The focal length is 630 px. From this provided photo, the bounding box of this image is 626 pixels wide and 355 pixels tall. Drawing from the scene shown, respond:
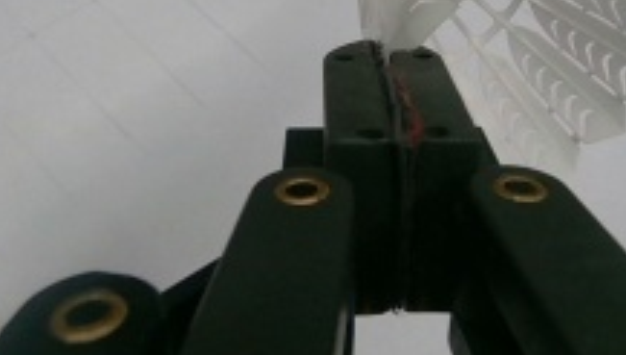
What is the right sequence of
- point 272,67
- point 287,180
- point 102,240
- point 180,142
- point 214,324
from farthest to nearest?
point 272,67, point 180,142, point 102,240, point 287,180, point 214,324

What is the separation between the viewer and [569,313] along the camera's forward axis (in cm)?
5.8

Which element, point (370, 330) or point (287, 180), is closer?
point (287, 180)

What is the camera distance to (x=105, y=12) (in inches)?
10.25

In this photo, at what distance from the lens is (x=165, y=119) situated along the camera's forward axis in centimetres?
24.3

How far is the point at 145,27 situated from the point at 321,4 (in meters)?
0.08

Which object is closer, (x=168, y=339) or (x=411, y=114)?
(x=168, y=339)

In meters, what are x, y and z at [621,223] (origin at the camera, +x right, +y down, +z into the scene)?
(0.128, 0.019, 0.253)

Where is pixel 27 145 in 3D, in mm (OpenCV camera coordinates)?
(-103, -12, 231)

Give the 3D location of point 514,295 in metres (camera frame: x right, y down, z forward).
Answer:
(0.022, 0.013, 0.067)

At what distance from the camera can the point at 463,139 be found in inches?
3.37

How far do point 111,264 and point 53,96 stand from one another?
0.235ft

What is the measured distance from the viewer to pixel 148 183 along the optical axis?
231 millimetres

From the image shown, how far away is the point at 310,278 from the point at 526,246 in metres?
0.02

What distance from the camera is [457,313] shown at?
89 mm

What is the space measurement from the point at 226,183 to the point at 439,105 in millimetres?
150

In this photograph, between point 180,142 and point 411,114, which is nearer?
point 411,114

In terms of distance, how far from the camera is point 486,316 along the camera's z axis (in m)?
0.08

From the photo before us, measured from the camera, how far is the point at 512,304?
67 mm

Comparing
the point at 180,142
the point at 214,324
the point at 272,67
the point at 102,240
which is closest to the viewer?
the point at 214,324

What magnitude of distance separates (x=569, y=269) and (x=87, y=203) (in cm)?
19.2

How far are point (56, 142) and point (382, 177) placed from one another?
18.0 cm

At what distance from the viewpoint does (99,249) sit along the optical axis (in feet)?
0.72
